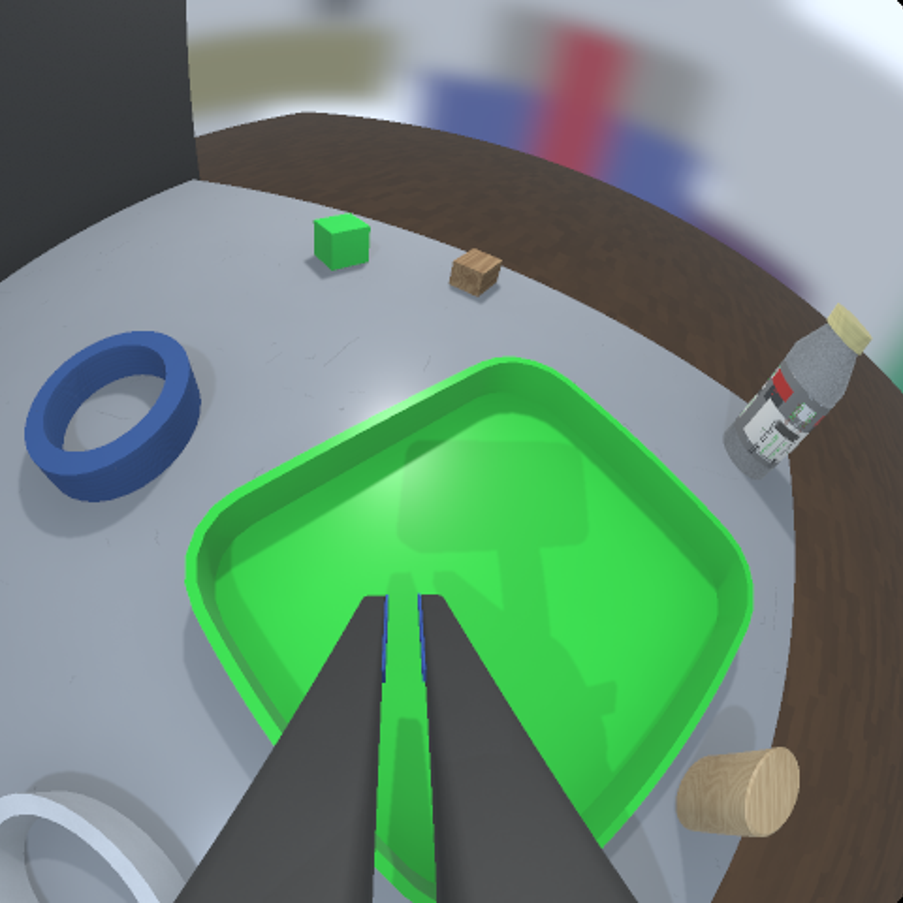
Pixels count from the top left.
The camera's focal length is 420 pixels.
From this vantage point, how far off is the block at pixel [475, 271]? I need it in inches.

11.0 inches

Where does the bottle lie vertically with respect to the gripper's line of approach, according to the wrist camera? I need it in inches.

Up 2.5 inches

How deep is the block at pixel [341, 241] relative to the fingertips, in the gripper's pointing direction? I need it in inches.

8.2 inches

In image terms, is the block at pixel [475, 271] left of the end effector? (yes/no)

No

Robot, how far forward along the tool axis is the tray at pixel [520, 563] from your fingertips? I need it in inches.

1.8 inches

